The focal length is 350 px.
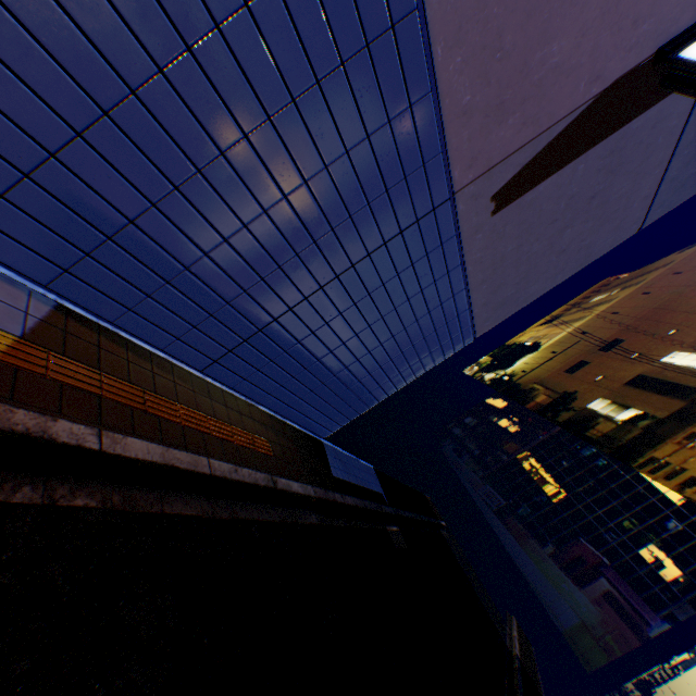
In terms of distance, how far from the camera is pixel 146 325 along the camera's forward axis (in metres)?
4.29

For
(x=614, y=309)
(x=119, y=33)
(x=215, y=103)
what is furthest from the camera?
(x=614, y=309)

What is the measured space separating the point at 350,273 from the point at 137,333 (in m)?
2.92

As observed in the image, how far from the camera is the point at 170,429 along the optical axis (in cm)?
392

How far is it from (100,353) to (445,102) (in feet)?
15.3

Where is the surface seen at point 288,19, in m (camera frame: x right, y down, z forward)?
(-0.48, -2.68, 2.83)

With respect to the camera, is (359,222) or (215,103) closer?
(215,103)

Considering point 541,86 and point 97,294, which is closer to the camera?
point 97,294

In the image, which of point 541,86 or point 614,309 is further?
point 614,309

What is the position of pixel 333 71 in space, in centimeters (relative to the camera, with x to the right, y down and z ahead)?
(-14, -256, 322)

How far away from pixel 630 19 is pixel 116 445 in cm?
736

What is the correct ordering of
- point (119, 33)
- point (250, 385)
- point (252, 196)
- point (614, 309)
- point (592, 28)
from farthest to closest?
1. point (614, 309)
2. point (250, 385)
3. point (592, 28)
4. point (252, 196)
5. point (119, 33)

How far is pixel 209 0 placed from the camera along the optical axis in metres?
2.57

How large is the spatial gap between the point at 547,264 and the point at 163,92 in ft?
24.3

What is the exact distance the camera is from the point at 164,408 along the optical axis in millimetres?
4051

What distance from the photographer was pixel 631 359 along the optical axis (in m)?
28.6

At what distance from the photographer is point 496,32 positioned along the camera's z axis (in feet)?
11.9

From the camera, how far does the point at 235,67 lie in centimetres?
291

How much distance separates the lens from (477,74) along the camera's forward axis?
12.6 feet

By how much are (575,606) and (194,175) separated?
107 m

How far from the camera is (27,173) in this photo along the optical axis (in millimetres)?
2820

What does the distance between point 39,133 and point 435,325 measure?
20.6ft

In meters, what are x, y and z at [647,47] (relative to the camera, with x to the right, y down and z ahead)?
(3.93, -3.94, 4.56)
